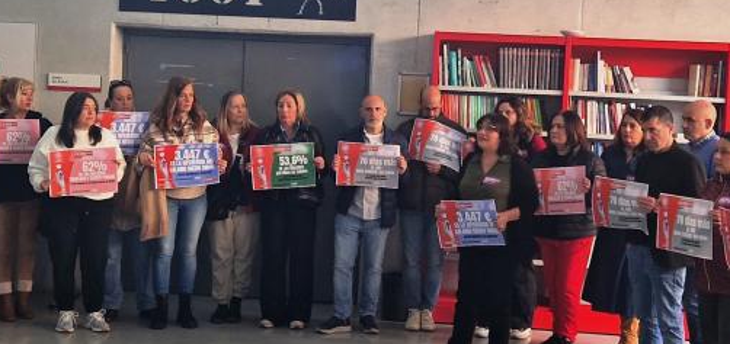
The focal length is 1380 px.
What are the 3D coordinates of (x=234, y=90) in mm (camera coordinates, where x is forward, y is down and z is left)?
(10217, -601, 964)

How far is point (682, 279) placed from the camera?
7036mm

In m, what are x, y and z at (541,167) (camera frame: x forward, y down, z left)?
(8.05, -0.02, -1.02)

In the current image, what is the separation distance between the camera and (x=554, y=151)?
26.5 ft

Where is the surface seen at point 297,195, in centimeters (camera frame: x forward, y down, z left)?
(869, 15, 43)

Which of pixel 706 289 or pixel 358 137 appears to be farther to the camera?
pixel 358 137

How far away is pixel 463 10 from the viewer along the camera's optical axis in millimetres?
9793

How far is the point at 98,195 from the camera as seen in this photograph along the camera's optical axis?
317 inches

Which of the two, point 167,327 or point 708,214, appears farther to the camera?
point 167,327

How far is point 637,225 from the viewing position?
712 cm

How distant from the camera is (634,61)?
31.9 feet

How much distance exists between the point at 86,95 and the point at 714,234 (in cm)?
368

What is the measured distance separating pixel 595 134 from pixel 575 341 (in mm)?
1515

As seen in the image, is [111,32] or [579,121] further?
[111,32]

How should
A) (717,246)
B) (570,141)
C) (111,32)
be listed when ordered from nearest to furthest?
(717,246) → (570,141) → (111,32)

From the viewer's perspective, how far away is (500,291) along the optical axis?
7300 mm

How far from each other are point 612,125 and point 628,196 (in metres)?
2.36

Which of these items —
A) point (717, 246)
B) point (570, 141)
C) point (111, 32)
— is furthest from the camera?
point (111, 32)

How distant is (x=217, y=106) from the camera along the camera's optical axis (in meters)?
10.1

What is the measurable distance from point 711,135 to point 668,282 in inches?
66.1

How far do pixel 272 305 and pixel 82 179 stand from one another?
5.06ft

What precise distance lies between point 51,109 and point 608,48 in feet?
12.9

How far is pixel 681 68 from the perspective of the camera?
31.9 ft
